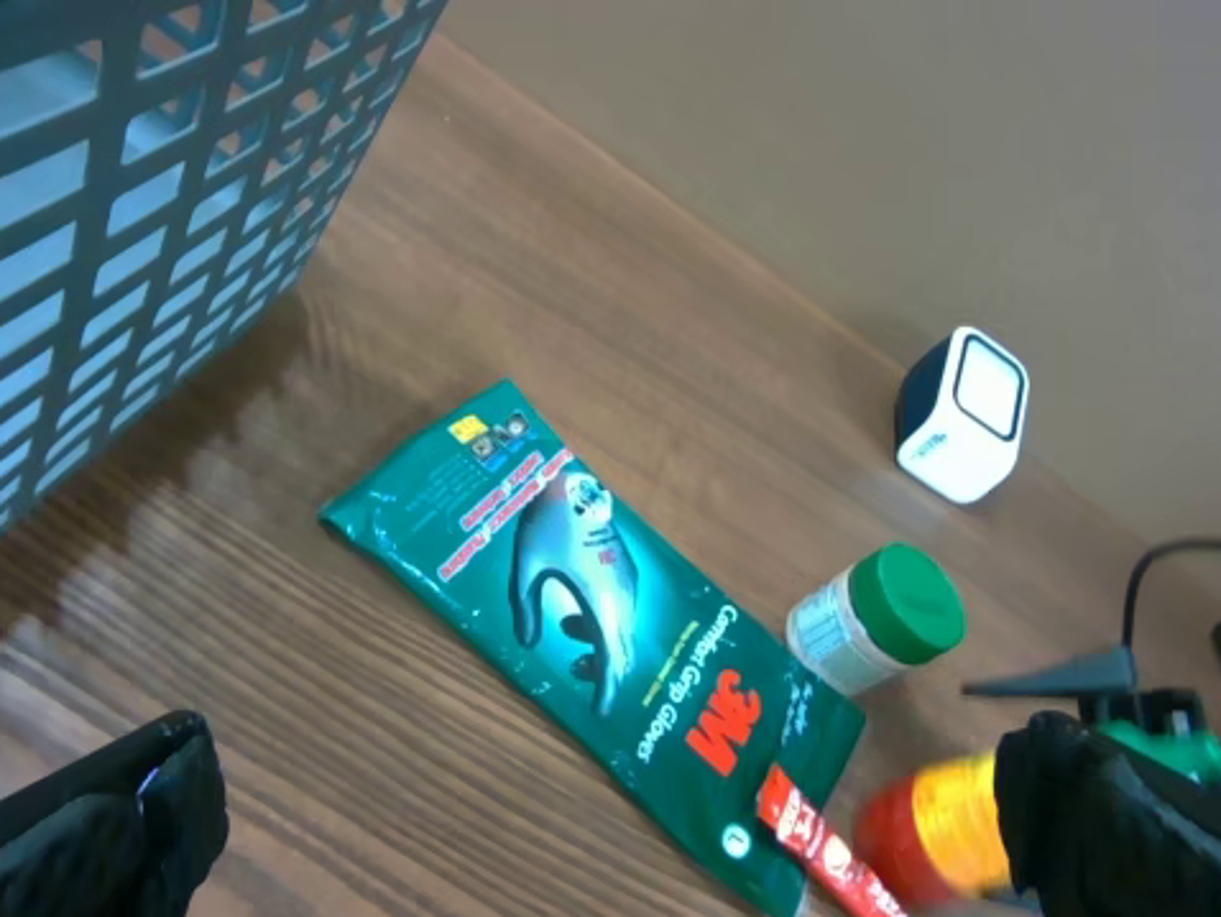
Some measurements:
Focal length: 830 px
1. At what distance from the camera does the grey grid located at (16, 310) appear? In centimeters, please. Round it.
20
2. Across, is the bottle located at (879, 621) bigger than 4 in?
no
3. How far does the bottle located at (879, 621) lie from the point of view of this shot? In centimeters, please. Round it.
44
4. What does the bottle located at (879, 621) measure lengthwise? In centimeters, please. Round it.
9
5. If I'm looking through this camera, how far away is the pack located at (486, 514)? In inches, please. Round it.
16
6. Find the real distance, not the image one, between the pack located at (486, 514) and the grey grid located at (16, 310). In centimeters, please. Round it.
24
